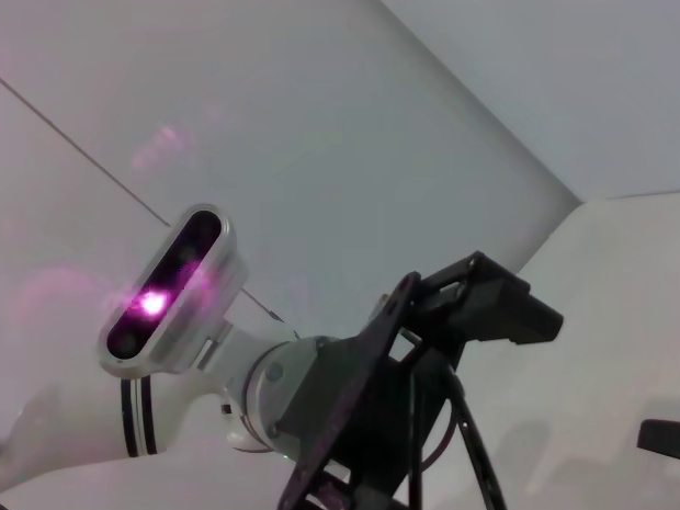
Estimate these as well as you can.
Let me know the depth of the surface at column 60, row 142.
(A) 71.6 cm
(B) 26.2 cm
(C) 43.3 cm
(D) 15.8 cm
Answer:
(A)
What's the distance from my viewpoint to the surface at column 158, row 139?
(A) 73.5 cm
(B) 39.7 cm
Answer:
(A)
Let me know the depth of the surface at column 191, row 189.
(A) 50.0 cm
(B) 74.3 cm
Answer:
(B)
